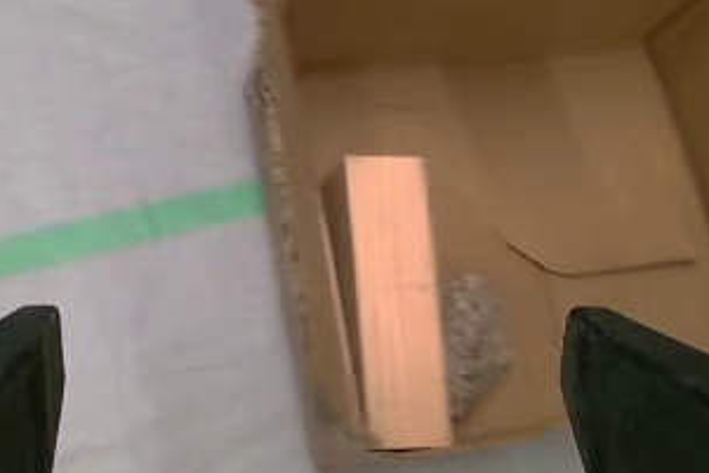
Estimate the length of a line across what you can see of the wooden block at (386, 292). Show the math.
Actual size ~ 12.3 cm
Endpoints: (371, 158), (405, 448)
Apparent size = sqrt((405 - 371)**2 + (448 - 158)**2) = 292 px
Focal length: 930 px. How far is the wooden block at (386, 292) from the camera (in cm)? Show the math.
Distance from the camera = focal length * actual size / apparent size = 930 * 12.3 / 292 = 39.2 cm
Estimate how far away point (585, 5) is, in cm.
45.7
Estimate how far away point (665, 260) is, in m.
0.474
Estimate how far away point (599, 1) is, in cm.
45.6
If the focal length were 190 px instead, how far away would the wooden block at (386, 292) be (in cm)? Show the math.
Distance from the camera = focal length * actual size / apparent size = 190 * 12.3 / 292 = 8.0 cm
